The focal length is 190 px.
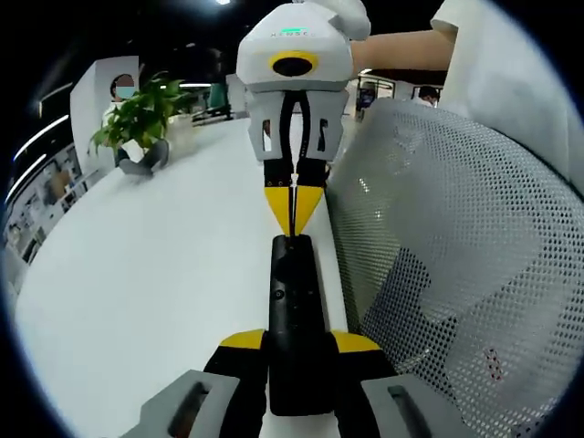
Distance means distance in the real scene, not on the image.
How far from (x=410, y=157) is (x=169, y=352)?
27.8cm

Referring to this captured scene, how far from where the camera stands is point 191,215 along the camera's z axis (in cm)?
24.1

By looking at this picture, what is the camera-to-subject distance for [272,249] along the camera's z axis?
0.174m

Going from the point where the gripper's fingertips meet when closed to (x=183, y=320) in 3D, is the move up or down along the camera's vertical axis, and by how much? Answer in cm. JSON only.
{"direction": "down", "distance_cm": 2.1}

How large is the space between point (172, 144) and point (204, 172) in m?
0.242

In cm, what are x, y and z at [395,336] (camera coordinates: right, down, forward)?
(7.7, 8.3, 13.1)

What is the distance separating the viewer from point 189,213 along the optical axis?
244mm

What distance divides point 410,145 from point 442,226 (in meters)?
0.092

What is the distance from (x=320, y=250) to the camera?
18.9 centimetres

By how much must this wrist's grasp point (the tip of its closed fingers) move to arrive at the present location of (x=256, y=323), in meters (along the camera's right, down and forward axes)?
(-0.032, 0.016, 0.008)

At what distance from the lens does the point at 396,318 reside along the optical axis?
0.448 feet

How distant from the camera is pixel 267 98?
4.62 inches

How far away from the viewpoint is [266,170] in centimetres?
14.3

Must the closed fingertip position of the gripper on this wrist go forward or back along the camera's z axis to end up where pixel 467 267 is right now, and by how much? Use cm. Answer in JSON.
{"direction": "back", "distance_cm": 2.2}

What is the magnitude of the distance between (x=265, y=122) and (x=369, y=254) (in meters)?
0.152

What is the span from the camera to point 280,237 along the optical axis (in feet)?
0.562

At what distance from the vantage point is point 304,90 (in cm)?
11.5

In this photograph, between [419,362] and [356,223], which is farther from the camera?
[356,223]

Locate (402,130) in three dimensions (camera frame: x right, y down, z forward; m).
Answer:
(0.109, -0.114, 0.167)

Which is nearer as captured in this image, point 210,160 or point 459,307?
point 459,307

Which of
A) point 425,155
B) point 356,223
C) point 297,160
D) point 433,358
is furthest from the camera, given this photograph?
point 297,160

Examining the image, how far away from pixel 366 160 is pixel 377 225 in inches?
3.36

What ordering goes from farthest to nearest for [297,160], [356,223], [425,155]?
[297,160] → [356,223] → [425,155]

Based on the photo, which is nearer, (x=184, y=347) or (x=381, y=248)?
(x=184, y=347)

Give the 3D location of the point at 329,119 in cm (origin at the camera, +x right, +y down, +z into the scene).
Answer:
(2.1, -8.8, 12.7)

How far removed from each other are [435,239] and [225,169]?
1.275 ft

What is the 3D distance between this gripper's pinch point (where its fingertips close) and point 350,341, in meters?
0.046
